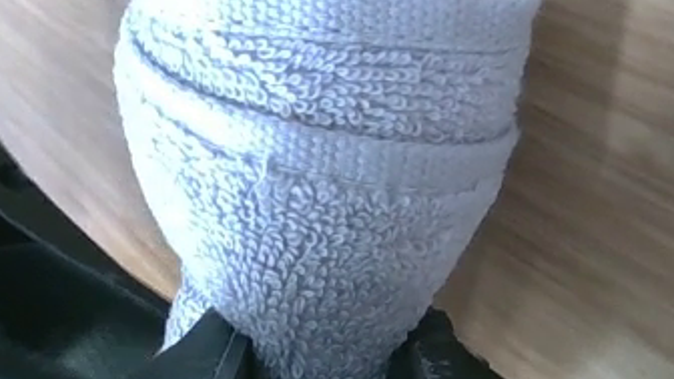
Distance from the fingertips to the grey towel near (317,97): 6cm.
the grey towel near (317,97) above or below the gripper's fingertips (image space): Above.
